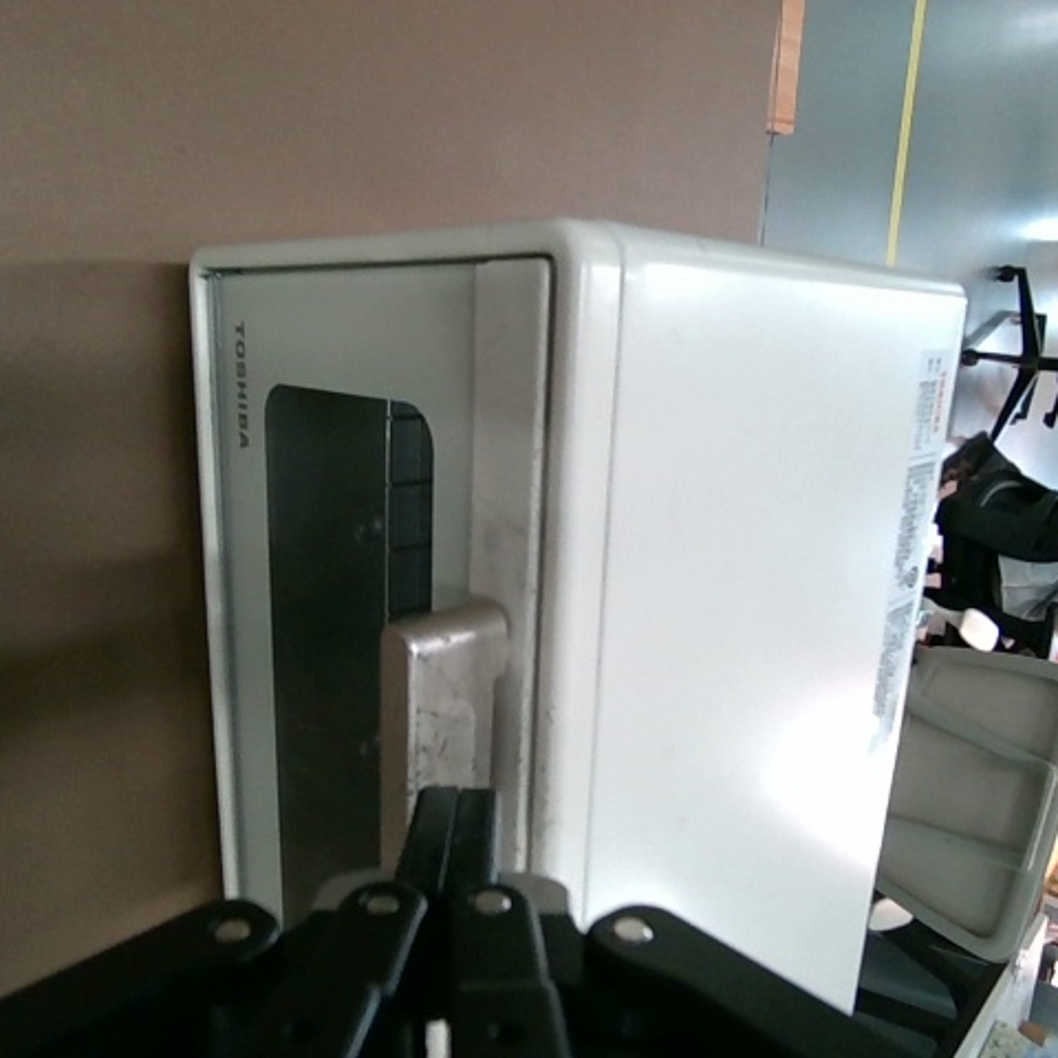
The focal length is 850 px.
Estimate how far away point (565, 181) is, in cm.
43.8
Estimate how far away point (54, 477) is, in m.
0.294
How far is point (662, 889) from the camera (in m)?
0.228
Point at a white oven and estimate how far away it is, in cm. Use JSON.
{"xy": [613, 468], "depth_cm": 17.9}
